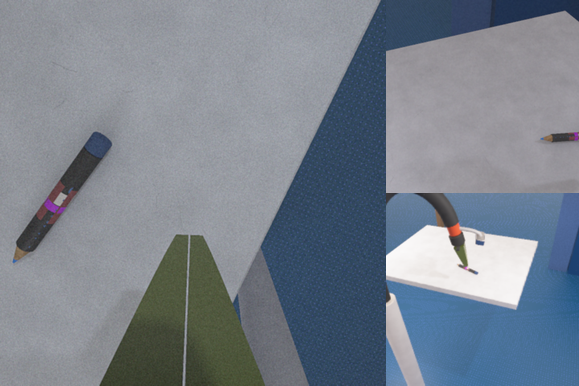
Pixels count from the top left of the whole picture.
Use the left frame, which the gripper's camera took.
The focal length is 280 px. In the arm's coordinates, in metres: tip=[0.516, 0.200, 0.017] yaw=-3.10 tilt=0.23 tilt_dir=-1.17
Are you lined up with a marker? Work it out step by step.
Marker: pixel (62, 194)
Spot straight below the gripper: (201, 195)
Offset right in the image ≈ -0.105 m
Offset up in the image ≈ -0.002 m
Image right, in the arm's axes = (cos(yaw), sin(yaw)) = (cos(-3.10), sin(-3.10)) = (-0.999, -0.042)
Image up, in the arm's axes = (-sin(yaw), cos(yaw)) = (0.042, -0.999)
Move = offset right · image right + offset up · image up = -0.105 · (-0.999, -0.042) + (-0.002) · (0.042, -0.999) = (0.105, 0.006) m
New position = tip + move = (0.516, 0.200) + (0.105, 0.006) = (0.621, 0.206) m
Distance to move = √(0.105² + 0.006²) = 0.105 m
Lined up (within 0.02 m)? 0.105 ≥ 0.02, so no
